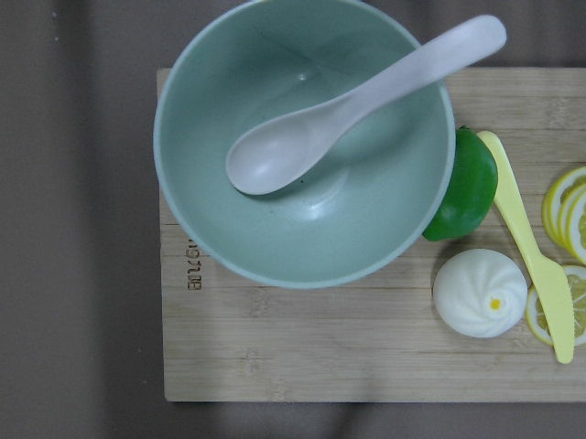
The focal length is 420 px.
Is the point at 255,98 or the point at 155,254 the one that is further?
the point at 155,254

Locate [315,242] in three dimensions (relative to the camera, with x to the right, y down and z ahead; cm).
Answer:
(1.1, 1.3, 22.5)

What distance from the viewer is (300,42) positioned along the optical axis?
21.9 cm

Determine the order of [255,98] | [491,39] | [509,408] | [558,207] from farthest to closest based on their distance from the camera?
[509,408] → [558,207] → [255,98] → [491,39]

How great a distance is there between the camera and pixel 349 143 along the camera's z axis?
245 millimetres

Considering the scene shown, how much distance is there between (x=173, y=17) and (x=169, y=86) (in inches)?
5.65

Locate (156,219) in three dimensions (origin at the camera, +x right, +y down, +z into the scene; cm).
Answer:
(-10.2, 0.1, 31.3)

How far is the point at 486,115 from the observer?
29.3cm

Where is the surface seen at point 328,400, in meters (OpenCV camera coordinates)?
(0.025, 0.132, 0.307)

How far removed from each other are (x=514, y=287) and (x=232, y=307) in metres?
0.188

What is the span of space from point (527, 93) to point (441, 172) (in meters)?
0.153

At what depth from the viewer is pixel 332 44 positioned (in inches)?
8.56

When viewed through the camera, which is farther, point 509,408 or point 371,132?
point 509,408

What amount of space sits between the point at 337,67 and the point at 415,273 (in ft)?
0.502

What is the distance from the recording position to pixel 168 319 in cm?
30.4

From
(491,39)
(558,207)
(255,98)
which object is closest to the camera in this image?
(491,39)

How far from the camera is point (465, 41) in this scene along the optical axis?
0.585ft

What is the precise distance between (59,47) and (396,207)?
10.51 inches

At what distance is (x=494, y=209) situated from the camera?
0.295 m

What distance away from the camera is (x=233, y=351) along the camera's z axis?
0.305m

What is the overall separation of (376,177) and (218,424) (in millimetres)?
227

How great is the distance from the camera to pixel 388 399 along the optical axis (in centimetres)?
30.6
